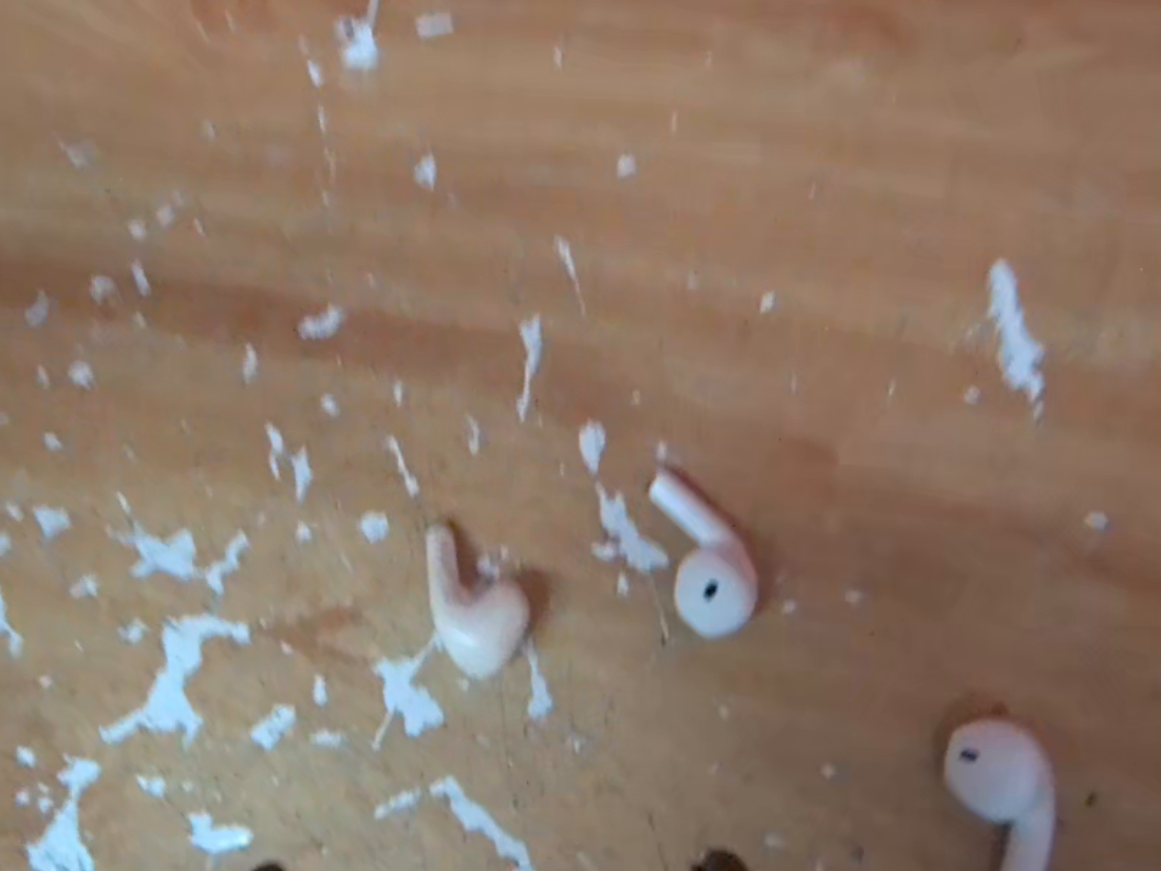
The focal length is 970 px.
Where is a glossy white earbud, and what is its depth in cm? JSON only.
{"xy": [477, 613], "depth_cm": 19.8}
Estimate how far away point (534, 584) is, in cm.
20.5
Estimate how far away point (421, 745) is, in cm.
19.8
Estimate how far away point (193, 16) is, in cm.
28.2
